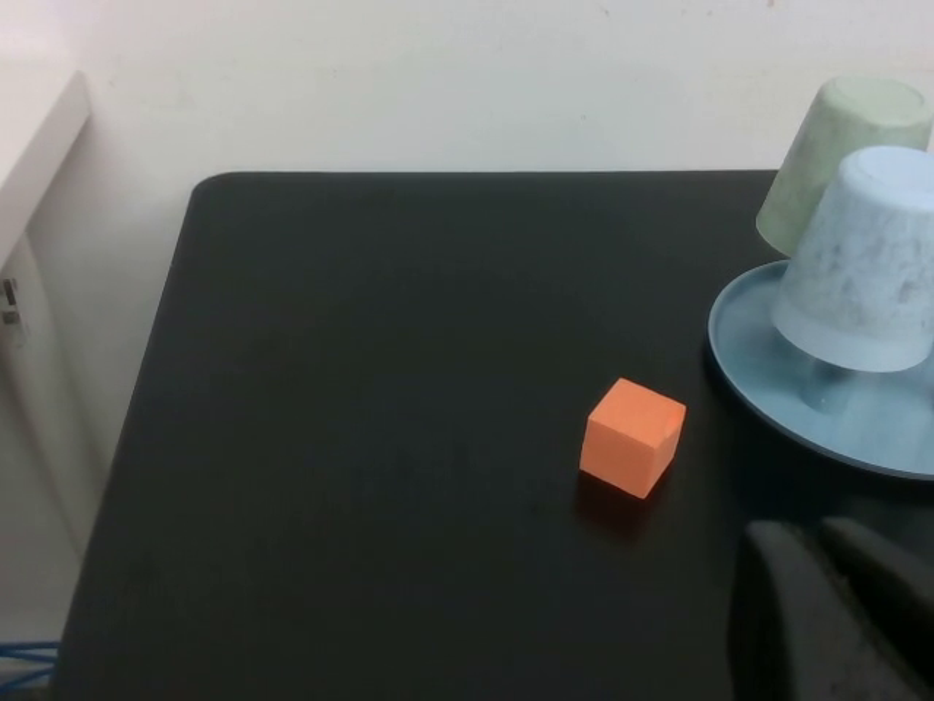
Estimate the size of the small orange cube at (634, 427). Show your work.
Real size: about 5.2 cm
Edges: (610, 485), (651, 390)
Size in pixels = sqrt((651 - 610)^2 + (485 - 390)^2) = 103 px
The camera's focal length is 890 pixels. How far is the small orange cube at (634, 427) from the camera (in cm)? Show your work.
Distance = focal length * real size / size in pixels = 890 * 5.2 / 103 = 44.9 cm
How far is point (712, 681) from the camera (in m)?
0.364
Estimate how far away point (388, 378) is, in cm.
50.0
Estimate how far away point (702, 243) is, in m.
0.629
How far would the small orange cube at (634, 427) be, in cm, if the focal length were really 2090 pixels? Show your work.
Distance = focal length * real size / size in pixels = 2090 * 5.2 / 103 = 105.5 cm
